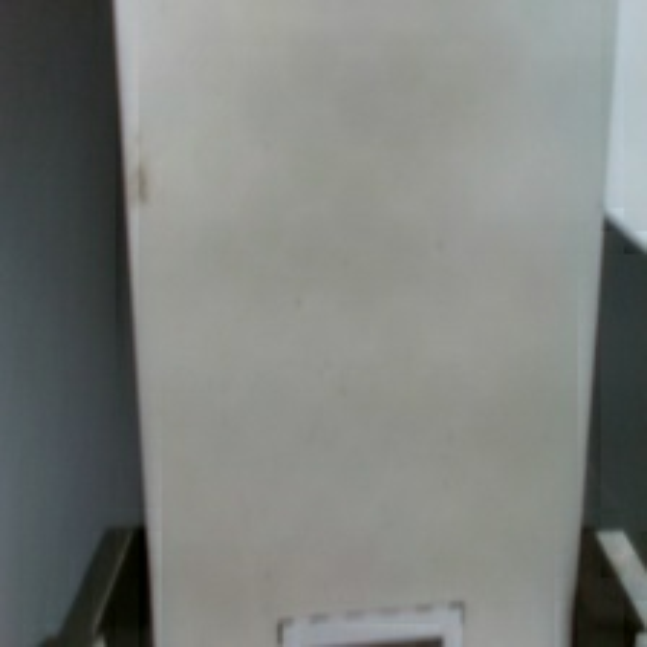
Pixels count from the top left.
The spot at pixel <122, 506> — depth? It's roughly 0.106 m from the lens.
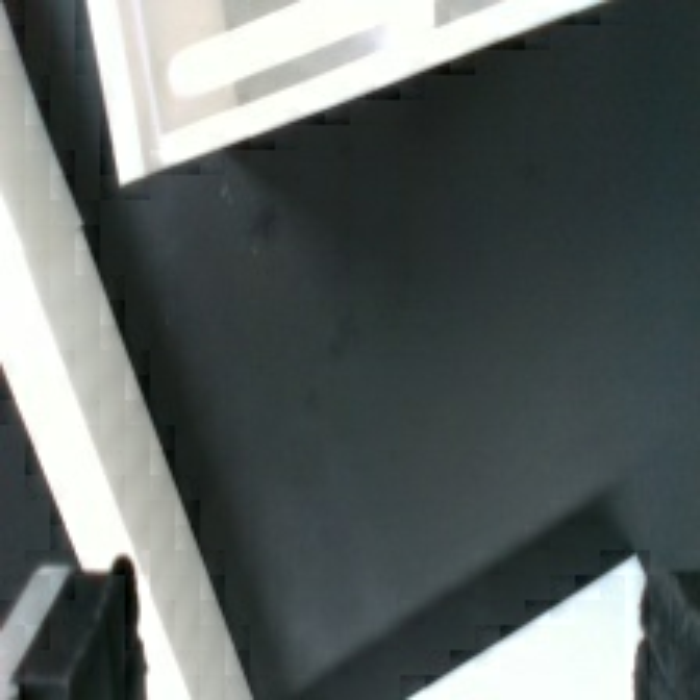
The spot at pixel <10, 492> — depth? It's roughly 0.202 m from the lens.
